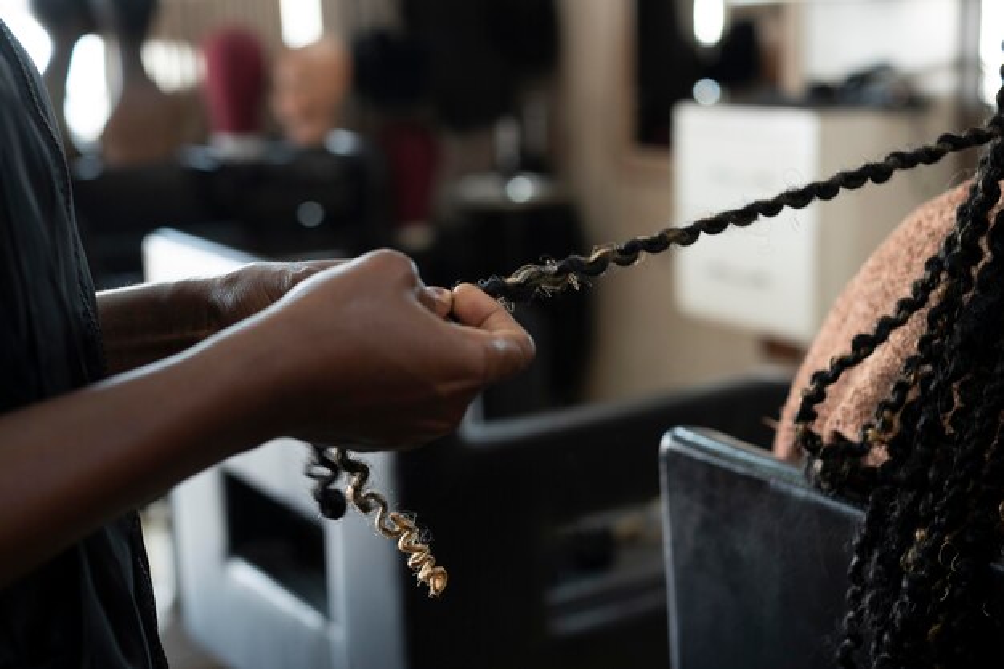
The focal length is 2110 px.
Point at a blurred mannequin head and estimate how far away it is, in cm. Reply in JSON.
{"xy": [311, 90], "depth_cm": 480.3}
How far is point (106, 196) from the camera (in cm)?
424.3
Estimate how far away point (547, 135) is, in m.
5.733
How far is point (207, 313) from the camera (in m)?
2.041
